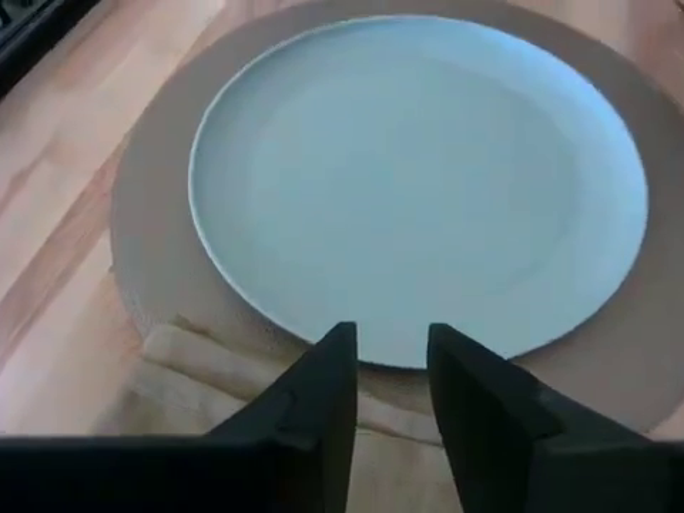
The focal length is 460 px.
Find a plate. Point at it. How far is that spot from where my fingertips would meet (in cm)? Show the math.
Where the fingertips would meet: at (394, 344), depth ≈ 11.0 cm
Plate: at (419, 190), depth ≈ 28.3 cm
Forward = object depth - fingertip depth = 28.3 - 11.0 = 17.3 cm
Right of the fingertips ≈ 3.2 cm
Down from the fingertips ≈ -6.4 cm
Total distance = √(forward² + right² + down²) = √(17.3² + 3.2² + (-6.4)²) = 18.7 cm
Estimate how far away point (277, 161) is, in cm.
29.6
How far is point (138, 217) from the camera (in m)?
0.279
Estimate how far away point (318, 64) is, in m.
0.336
